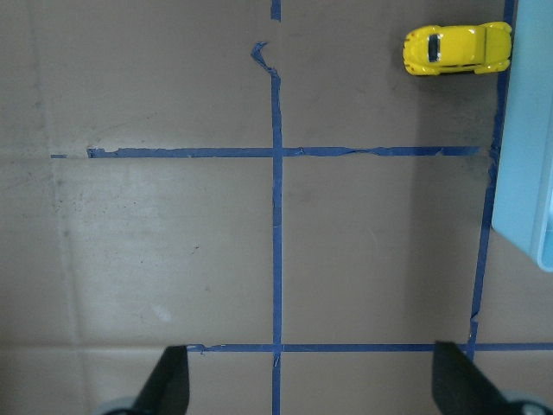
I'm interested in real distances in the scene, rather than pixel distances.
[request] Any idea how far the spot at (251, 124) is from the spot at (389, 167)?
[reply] 158 millimeters
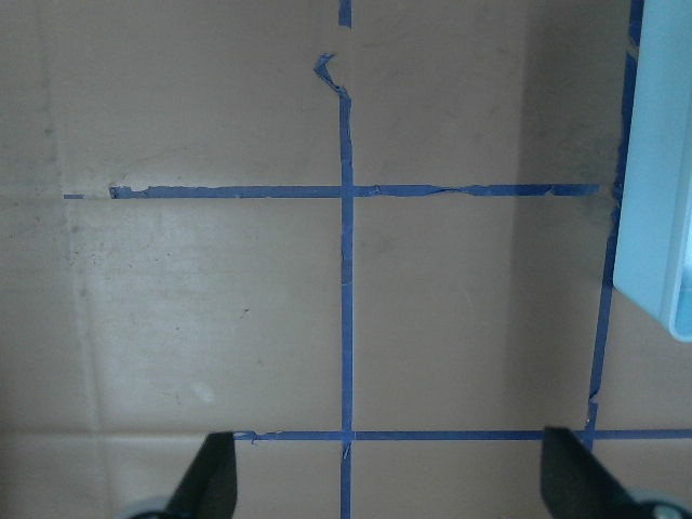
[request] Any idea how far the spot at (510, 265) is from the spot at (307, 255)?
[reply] 185 millimeters
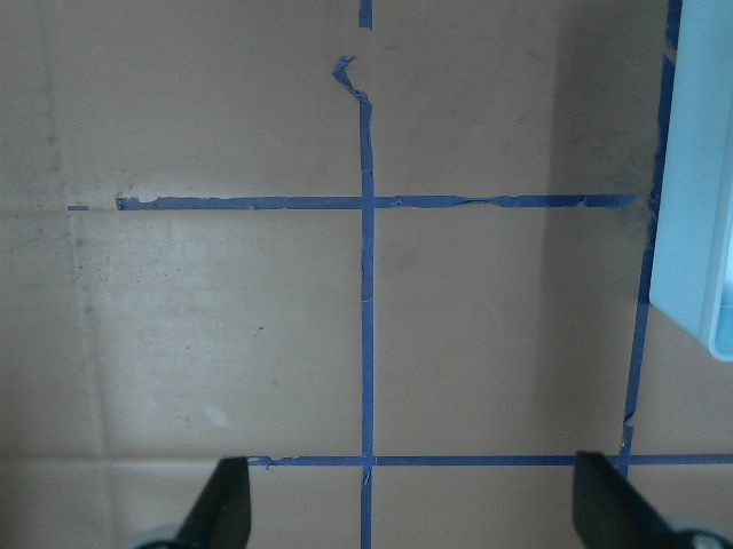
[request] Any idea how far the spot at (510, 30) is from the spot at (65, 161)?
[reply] 373 millimeters
